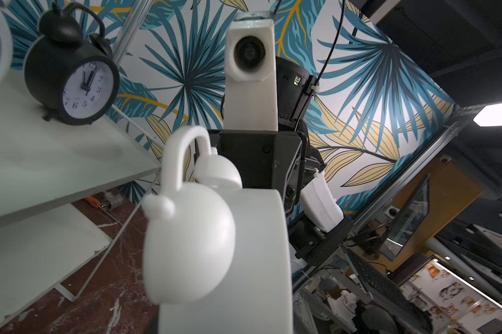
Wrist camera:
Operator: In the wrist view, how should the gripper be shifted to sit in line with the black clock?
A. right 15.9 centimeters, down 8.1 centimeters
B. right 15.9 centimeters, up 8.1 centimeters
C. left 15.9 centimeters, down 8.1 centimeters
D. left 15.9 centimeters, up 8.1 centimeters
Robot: D. left 15.9 centimeters, up 8.1 centimeters
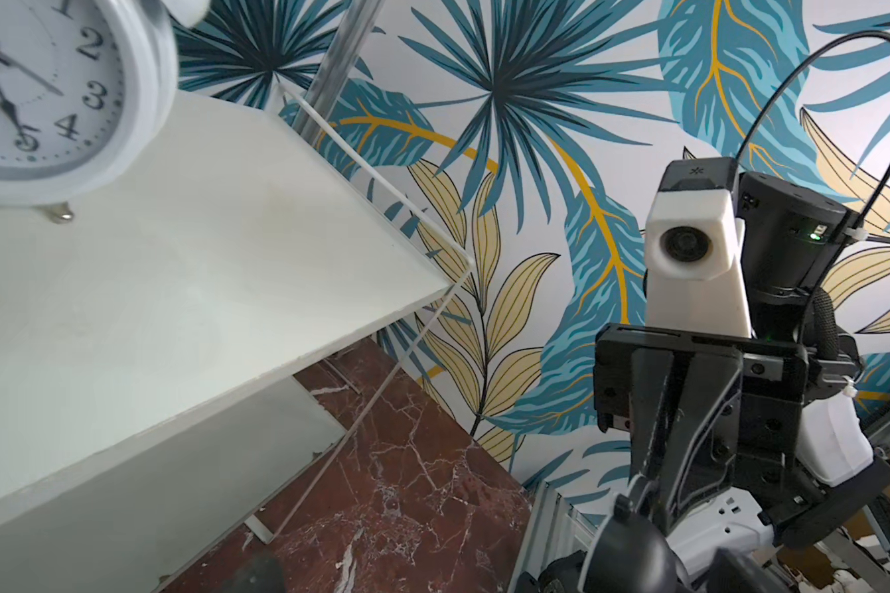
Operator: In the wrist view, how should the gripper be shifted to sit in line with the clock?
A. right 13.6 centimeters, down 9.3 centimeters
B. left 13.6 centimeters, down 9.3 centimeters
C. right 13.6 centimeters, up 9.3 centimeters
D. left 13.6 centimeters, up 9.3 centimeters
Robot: D. left 13.6 centimeters, up 9.3 centimeters
